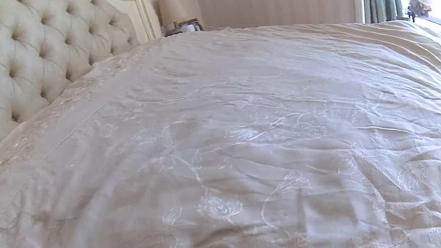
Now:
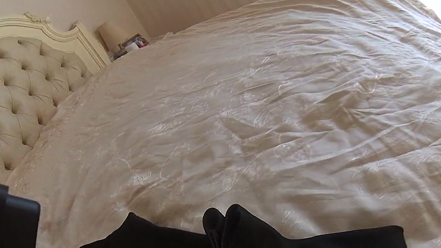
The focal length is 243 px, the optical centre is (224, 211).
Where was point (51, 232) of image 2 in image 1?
[47, 230]
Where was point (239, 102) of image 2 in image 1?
[373, 143]
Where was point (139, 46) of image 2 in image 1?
[197, 30]
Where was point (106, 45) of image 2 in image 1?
[162, 18]
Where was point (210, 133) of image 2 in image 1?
[345, 176]
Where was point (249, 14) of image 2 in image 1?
[334, 34]
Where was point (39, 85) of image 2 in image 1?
[79, 35]
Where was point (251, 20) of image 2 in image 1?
[338, 41]
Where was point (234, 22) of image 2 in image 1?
[318, 37]
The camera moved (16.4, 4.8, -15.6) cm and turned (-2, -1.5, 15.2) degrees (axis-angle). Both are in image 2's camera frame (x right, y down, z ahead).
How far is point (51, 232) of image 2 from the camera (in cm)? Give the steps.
Same point in image 1: (47, 230)
Lens distortion: too large to triangulate
Estimated depth ≈ 51.8 cm
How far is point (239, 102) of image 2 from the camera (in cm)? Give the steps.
Same point in image 1: (373, 143)
Lens distortion: too large to triangulate
Estimated depth ≈ 45.3 cm
